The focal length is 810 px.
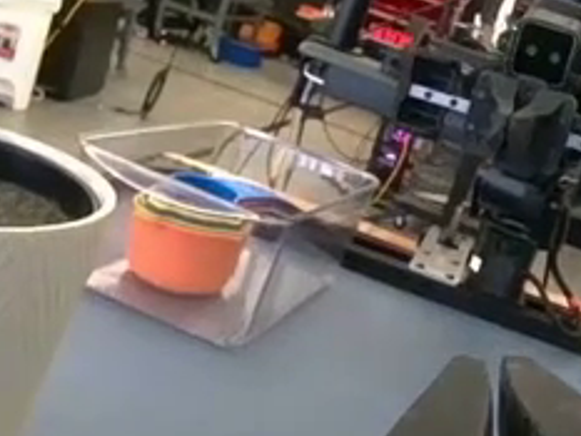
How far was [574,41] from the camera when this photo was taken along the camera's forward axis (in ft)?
1.88

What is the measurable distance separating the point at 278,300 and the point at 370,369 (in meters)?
0.08

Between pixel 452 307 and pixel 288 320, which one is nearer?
pixel 288 320

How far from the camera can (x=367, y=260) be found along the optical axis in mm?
756

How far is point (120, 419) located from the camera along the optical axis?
1.418ft

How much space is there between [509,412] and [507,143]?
0.49 metres

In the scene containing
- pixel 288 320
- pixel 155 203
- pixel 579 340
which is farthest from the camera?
pixel 579 340

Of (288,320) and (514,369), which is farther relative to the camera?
(288,320)

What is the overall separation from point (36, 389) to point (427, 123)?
1.228 feet

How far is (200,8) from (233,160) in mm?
5006

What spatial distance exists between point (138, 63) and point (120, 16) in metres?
0.89

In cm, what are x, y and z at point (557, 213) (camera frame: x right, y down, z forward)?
(24.1, -0.5, 70.3)

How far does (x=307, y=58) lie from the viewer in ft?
4.06

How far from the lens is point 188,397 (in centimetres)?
46.7

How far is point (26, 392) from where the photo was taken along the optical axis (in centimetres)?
32.2

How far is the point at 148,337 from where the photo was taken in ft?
1.72

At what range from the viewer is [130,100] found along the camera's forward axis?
15.320 feet

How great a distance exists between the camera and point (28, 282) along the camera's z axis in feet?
0.95

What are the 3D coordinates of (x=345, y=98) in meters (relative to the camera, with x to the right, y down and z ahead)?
(0.085, -0.177, 1.207)

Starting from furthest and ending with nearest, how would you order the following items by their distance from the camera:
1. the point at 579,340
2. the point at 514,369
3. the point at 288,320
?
the point at 579,340, the point at 288,320, the point at 514,369

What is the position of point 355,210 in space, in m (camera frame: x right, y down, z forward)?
(0.057, -0.006, 0.682)

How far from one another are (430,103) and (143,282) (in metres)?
0.25
